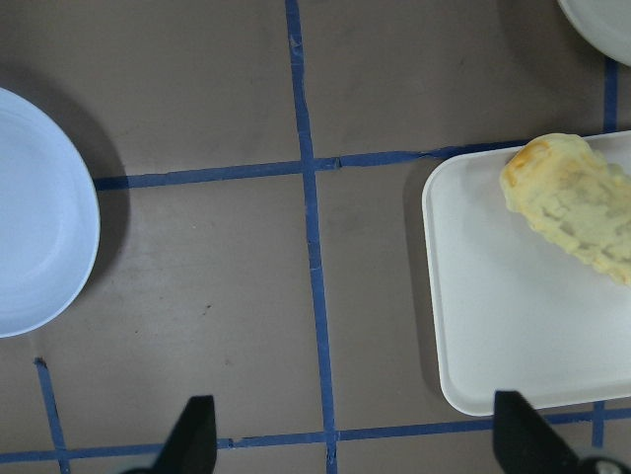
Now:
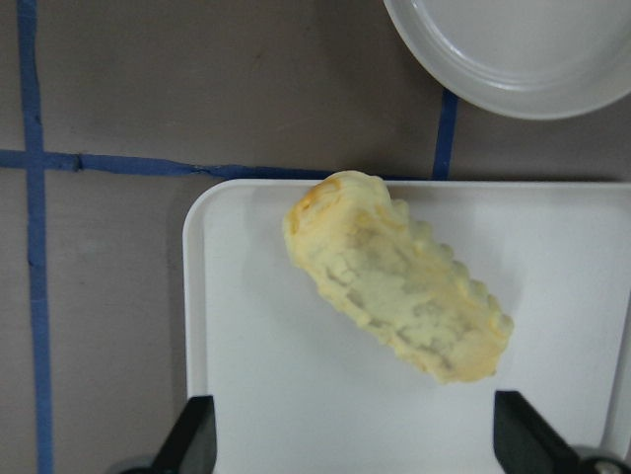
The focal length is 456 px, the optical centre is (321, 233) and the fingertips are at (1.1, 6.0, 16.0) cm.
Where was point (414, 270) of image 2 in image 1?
[615, 198]
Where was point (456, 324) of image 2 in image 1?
out of view
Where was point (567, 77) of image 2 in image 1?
out of view
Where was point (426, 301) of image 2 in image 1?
[625, 221]
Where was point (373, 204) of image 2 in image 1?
[578, 153]
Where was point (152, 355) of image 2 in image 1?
[400, 301]
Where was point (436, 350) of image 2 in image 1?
out of view
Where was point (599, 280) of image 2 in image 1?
out of view
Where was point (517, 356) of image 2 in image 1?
out of view
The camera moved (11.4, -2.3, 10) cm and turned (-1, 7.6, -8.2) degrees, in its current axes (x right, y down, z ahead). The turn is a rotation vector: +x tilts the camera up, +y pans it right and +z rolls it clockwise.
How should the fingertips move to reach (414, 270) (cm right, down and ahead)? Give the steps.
Same point in image 1: (615, 198)
Lens distortion: small
Without the rotation = (615, 198) rotated by (1, -7.6, 8.2) degrees = (538, 228)
Disparity in x = 538 − 414 = 124 px
Pixels from centre = 538 − 321 = 217 px
Depth = (focal length × move right − pixels from centre × move ahead) / disparity = (456 × 11.4 − 217 × 10) / 124 = (5198.4 − 2170) / 124 = 3028.4 / 124 = 24.4 cm
Right of the camera = (x − centre x) × depth / focal length = (414 − 321) × 24.4 / 456 = 5.0 cm
Down from the camera = (y − centre y) × depth / focal length = (270 − 233) × 24.4 / 456 = 2.0 cm
From the fingertips = (right, down, depth) − fingertips = (5.0, 2.0, 24.4) − (1.1, 6.0, 16.0) = (3.9, -4.0, 8.4) cm
If I closed now, would that point be between the fingertips? no
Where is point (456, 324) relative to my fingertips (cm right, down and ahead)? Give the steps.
Same point in image 1: out of view, so can't triangulate
Estimated depth ≈ 25.2 cm
Right of the camera = (x − centre x) × depth / focal length = (456 − 321) × 25.2 / 456 = 7.5 cm
Down from the camera = (y − centre y) × depth / focal length = (324 − 233) × 25.2 / 456 = 5.0 cm
From the fingertips = (right, down, depth) − fingertips = (7.5, 5.0, 25.2) − (1.1, 6.0, 16.0) = (6.4, -1.0, 9.2) cm
If I closed now, would that point be between the fingertips? no
